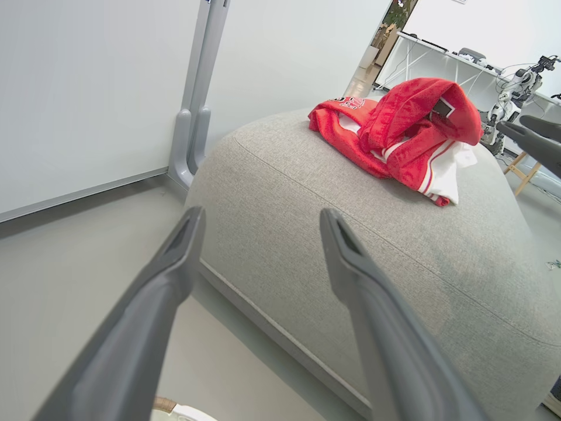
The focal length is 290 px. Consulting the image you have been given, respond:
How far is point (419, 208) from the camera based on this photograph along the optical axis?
15.87 inches

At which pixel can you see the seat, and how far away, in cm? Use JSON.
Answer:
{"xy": [285, 226], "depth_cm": 38.9}

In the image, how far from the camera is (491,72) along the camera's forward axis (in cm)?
321.0

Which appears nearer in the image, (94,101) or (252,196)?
(252,196)

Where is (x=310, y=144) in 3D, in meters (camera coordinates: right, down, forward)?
(0.047, -0.103, 0.446)

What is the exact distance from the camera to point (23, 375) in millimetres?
358

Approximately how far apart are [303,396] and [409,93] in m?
0.510

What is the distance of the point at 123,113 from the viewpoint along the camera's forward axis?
0.527 m

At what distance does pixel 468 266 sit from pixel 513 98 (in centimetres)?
300.0

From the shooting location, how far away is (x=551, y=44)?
3.001m

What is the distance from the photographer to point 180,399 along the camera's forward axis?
0.424m

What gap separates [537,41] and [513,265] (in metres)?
4.076

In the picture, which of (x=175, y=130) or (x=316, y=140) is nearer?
(x=316, y=140)

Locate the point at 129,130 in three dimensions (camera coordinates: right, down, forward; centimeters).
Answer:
(-31.2, -16.7, 56.0)

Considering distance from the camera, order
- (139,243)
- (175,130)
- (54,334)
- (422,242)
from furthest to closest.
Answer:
(175,130)
(139,243)
(54,334)
(422,242)

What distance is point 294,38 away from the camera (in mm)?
847

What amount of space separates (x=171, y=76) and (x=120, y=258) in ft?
1.288

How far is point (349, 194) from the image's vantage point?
389 mm
